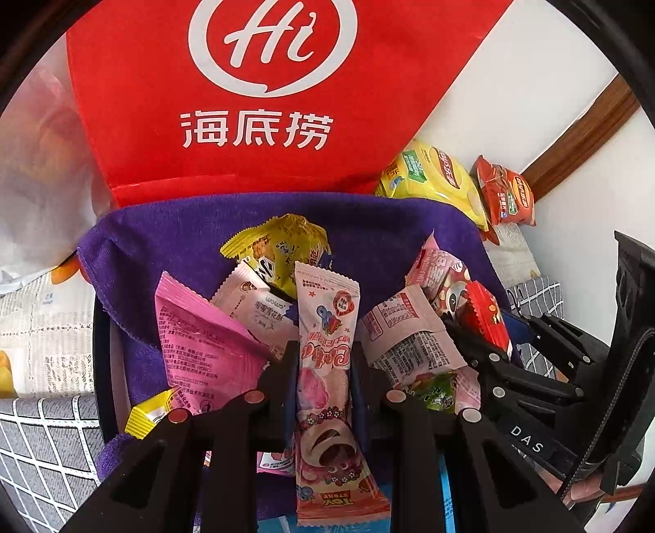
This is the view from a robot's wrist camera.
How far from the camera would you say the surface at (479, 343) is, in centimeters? 12.4 centimeters
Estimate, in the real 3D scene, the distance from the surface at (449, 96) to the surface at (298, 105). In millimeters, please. 237 millimeters
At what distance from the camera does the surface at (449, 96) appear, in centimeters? 21.8 centimeters
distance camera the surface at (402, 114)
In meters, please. 0.134 meters
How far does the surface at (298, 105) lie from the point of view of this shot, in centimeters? 12.1 centimeters
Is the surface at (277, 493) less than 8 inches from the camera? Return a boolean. true
